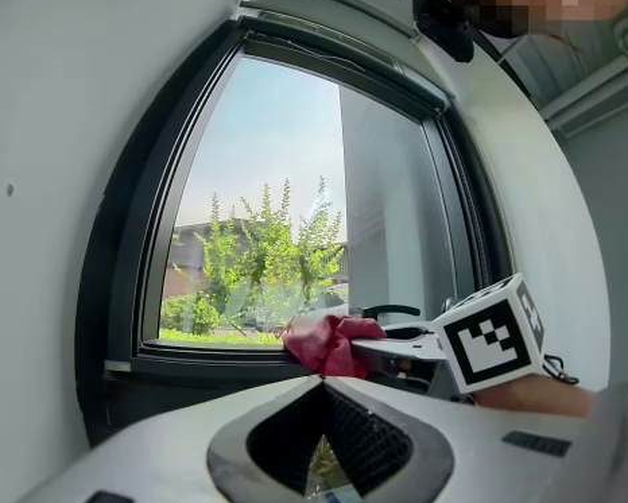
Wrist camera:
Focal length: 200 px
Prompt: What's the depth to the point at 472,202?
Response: about 46.8 cm

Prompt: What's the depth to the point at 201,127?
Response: about 33.1 cm

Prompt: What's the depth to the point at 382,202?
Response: about 51.7 cm

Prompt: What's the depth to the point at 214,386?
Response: about 18.1 cm

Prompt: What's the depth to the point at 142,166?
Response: about 20.8 cm

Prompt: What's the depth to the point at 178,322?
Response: about 26.0 cm

